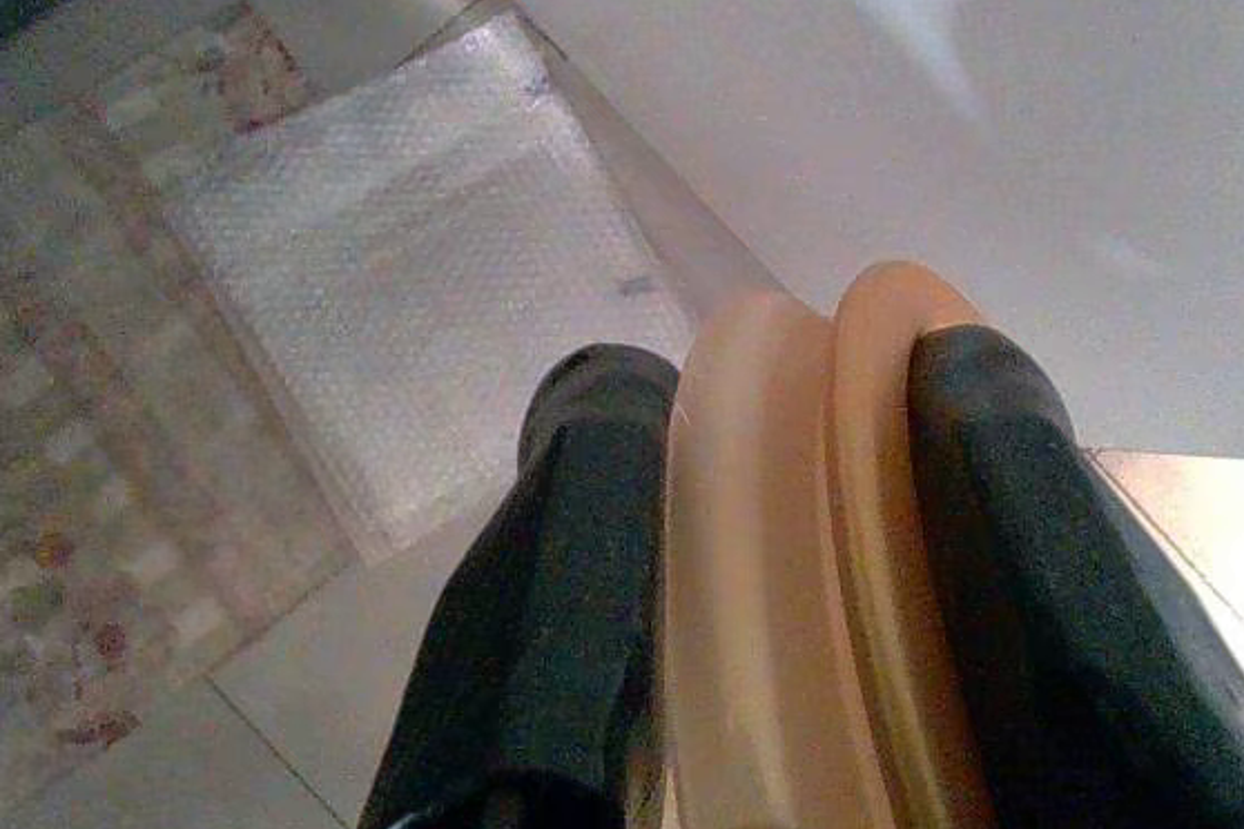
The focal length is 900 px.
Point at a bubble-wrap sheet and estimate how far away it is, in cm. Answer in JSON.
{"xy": [409, 246], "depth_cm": 66.0}
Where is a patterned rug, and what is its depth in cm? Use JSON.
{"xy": [166, 524], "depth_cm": 63.4}
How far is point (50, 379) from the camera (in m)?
0.635
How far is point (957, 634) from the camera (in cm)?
6.5
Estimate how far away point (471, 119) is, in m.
0.671
